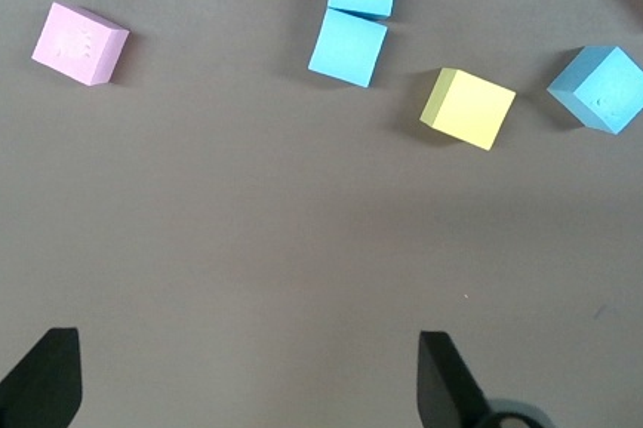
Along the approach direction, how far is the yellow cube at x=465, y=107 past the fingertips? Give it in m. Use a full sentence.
Depth-wise, along the approach, the yellow cube at x=465, y=107 lies in front of the fingers by 0.391m.
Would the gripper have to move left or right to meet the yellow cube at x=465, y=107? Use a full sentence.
Aligning the TCP with the yellow cube at x=465, y=107 requires a shift to the right.
